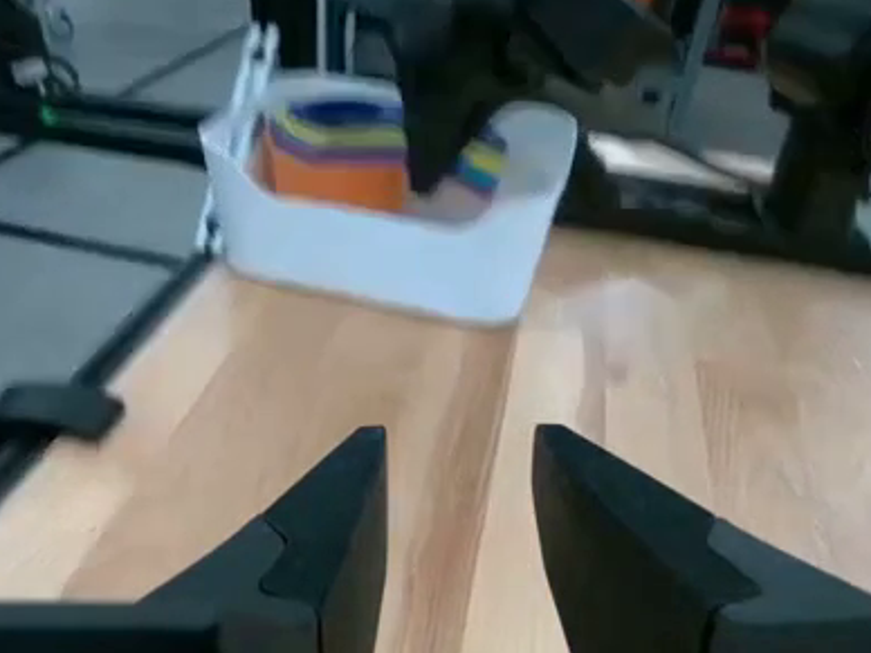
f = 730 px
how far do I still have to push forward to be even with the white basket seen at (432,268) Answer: 0.262 metres.
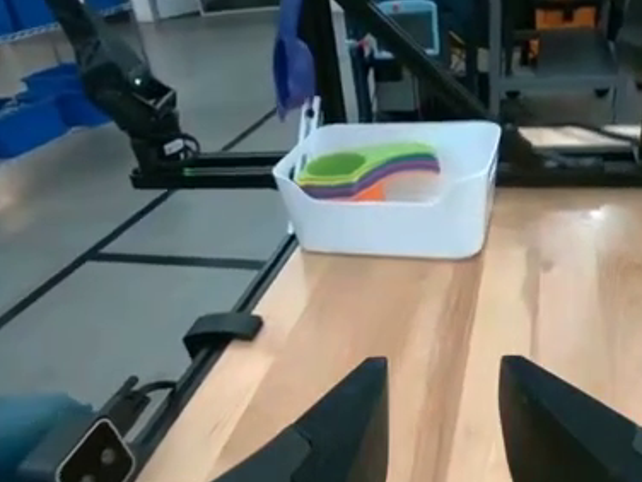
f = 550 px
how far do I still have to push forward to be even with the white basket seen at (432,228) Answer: 0.362 metres.
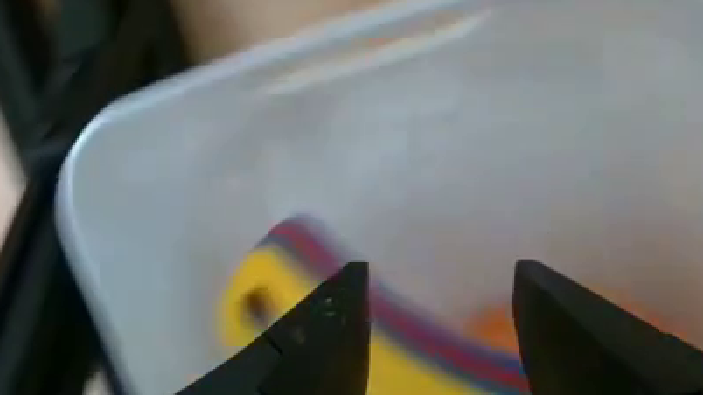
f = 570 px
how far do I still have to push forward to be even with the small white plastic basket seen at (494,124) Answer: 0.076 metres.
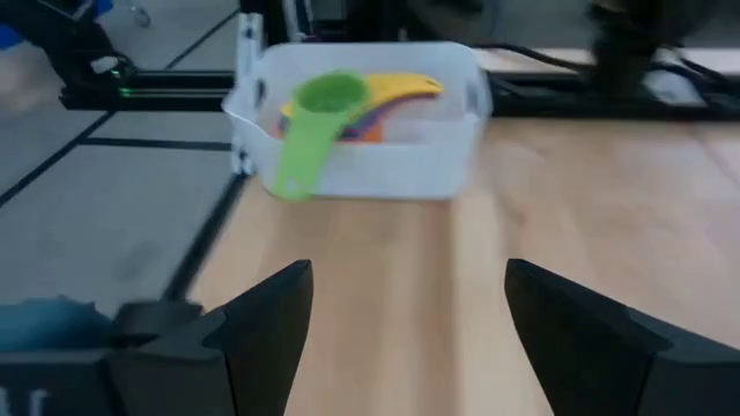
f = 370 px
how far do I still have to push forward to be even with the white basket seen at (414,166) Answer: 0.179 metres.
